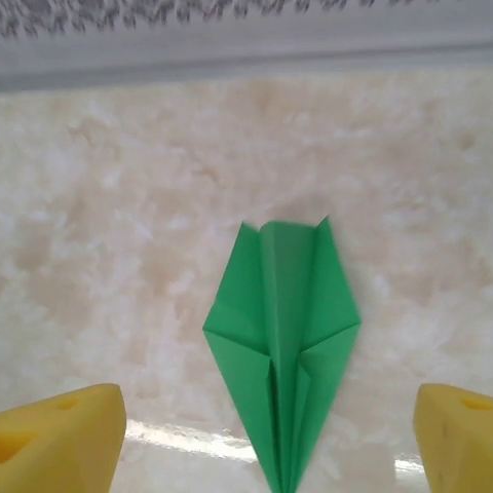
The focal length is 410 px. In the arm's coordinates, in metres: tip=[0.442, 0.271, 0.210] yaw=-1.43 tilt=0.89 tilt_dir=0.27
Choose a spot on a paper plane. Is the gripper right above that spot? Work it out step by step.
Paper plane: at (285, 339)
Where the gripper would land: (314, 423)
Gap right in the picture ≈ -0.017 m
Gap up in the picture ≈ 0.054 m
Picture right, in the arm's axes = (cos(yaw), sin(yaw)) = (cos(-1.43), sin(-1.43)) = (0.140, -0.990)
Picture up, in the arm's axes = (-sin(yaw), cos(yaw)) = (0.990, 0.140)
Move = gap right × picture right + gap up × picture up = -0.017 × (0.140, -0.990) + 0.054 × (0.990, 0.140) = (0.051, 0.024) m
New position = tip + move = (0.442, 0.271) + (0.051, 0.024) = (0.493, 0.295) m
Length of the move = √(0.051² + 0.024²) = 0.056 m
Lined up (within 0.02 m)? 0.056 ≥ 0.02, so no
